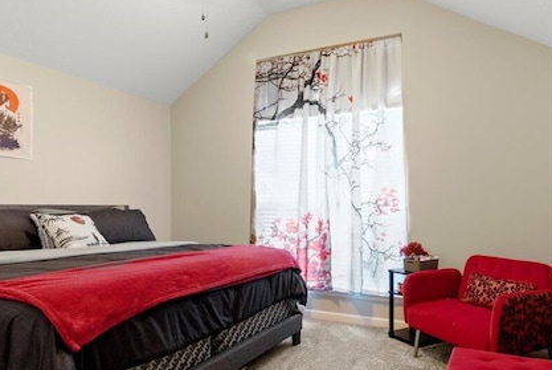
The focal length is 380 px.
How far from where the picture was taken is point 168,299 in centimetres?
177

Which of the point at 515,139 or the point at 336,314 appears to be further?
the point at 336,314

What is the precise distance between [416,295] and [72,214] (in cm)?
266

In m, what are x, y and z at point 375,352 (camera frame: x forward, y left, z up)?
(2.67, -0.73, -1.23)

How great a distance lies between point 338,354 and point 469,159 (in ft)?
5.99

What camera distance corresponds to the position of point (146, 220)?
3952mm

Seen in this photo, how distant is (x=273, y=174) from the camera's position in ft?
12.7

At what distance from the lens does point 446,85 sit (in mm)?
3083

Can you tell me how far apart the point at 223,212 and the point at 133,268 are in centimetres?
231

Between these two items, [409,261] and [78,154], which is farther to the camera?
[78,154]

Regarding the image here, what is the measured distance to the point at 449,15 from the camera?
3110 mm

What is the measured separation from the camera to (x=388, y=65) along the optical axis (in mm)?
3361

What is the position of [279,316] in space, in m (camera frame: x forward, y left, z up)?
(2.73, -0.04, -0.95)

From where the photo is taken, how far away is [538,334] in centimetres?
190

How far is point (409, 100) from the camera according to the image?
10.6ft

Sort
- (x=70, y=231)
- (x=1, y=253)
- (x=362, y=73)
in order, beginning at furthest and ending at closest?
(x=362, y=73)
(x=70, y=231)
(x=1, y=253)

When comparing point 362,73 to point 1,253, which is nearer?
point 1,253

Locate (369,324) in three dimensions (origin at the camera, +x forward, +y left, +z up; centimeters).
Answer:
(331, -85, -126)

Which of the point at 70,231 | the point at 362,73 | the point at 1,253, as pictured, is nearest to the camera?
the point at 1,253

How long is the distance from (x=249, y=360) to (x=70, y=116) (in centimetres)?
270

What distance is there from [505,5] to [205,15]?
245 centimetres

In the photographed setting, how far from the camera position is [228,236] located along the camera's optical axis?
4.15 meters

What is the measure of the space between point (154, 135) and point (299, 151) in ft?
5.64
